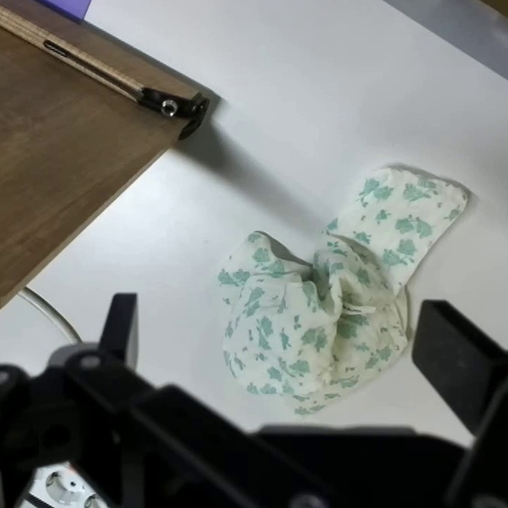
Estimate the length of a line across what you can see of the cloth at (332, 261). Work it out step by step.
True span ≈ 18.4 cm
Opposite edges: (276, 395), (367, 179)
Span in the image = sqrt((367 - 276)^2 + (395 - 179)^2) = 234 px
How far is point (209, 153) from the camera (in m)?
0.429
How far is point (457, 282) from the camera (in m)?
0.413
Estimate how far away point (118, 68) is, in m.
0.388
